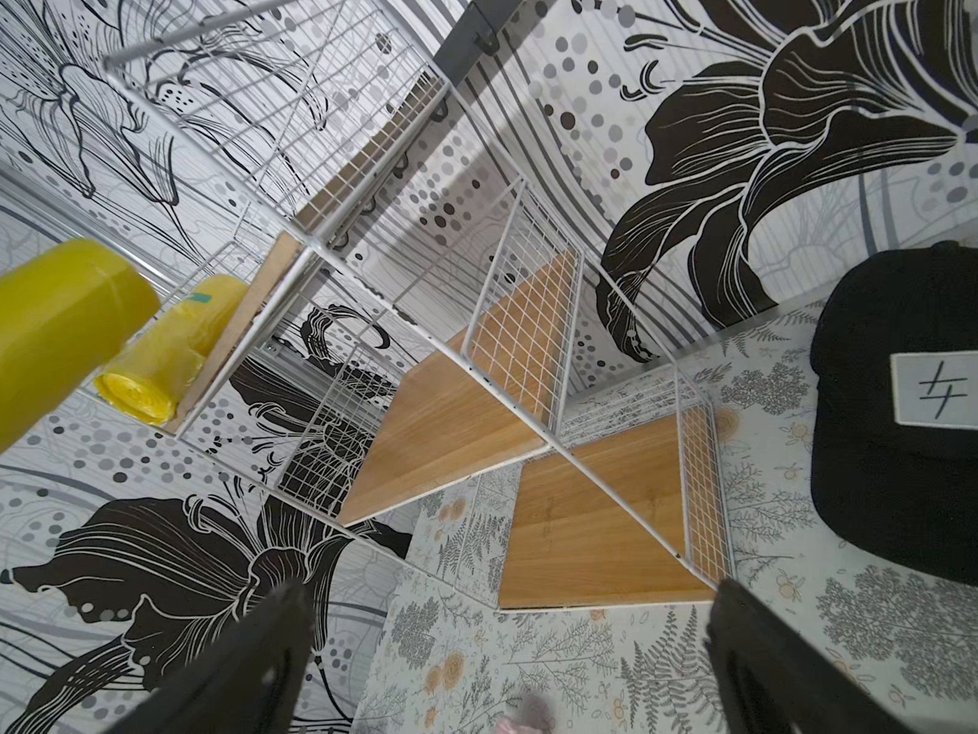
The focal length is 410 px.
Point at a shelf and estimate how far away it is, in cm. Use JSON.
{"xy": [455, 406], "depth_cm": 35.1}
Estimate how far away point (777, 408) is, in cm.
41.0
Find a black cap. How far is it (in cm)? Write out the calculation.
Position in the image: (944, 413)
Endpoints: (956, 244), (956, 580)
Span in pixels = 580 - 244 = 336 px
True span ≈ 20.9 cm
Depth = focal length · true span / span in pixels = 410 · 20.9 / 336 = 25.5 cm
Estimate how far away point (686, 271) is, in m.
0.501
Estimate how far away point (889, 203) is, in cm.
40.1
